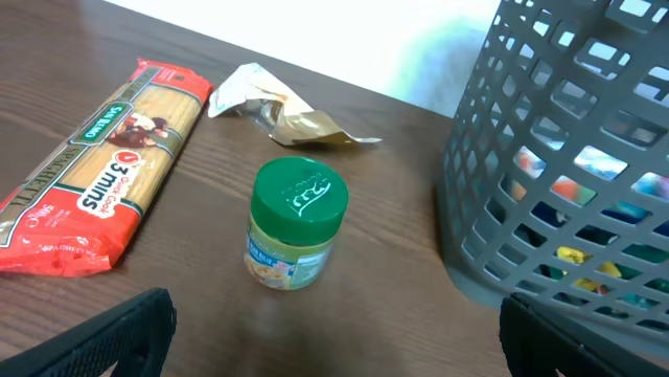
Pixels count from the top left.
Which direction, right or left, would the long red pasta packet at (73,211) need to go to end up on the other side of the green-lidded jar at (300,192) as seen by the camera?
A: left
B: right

B

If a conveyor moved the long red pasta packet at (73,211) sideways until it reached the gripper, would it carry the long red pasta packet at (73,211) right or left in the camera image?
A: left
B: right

B

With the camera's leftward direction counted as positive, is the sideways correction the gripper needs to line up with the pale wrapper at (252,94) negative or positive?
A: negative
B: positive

B

